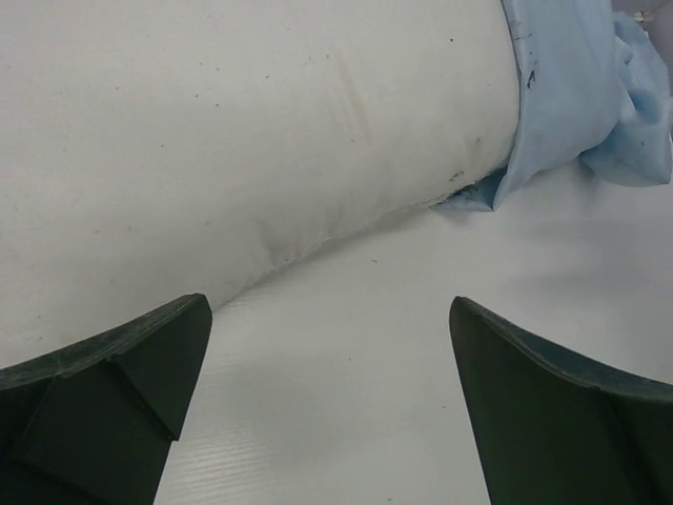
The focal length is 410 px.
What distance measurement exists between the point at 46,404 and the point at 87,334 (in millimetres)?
139

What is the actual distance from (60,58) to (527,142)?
333 mm

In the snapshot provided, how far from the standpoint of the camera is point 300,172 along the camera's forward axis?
232 millimetres

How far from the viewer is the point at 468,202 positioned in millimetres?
421

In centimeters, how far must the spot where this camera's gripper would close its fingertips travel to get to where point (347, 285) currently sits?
26.3

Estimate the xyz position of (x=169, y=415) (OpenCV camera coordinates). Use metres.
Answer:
(-0.049, 0.046, 0.117)

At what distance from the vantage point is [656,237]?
2.046ft

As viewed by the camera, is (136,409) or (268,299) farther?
(268,299)

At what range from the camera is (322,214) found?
0.869 feet

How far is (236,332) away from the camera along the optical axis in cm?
36.3

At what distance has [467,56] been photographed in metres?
0.278

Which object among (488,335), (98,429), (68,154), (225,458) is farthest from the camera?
(225,458)

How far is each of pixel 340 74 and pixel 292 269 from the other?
0.201 meters

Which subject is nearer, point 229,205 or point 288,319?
point 229,205

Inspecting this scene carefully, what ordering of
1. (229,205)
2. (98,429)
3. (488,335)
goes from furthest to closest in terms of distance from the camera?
(229,205) > (488,335) > (98,429)

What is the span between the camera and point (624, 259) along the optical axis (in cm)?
58.5

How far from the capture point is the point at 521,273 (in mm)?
504

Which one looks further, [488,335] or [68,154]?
[68,154]

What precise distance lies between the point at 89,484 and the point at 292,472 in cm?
31.4

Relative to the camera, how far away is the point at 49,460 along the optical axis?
0.233ft

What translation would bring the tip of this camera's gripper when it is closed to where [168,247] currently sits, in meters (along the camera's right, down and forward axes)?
(-0.079, -0.020, 0.051)

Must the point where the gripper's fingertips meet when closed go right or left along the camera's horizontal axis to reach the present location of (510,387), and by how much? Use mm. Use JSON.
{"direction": "right", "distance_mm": 44}

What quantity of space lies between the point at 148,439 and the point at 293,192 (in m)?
0.157

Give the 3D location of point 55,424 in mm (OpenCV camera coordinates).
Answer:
(-50, 30, 72)

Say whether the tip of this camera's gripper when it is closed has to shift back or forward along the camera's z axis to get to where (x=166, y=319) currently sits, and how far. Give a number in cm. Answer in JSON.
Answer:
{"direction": "back", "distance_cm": 3.4}

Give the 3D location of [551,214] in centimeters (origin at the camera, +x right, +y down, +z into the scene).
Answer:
(28.0, -5.6, 54.3)

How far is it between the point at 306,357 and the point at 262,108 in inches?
9.51
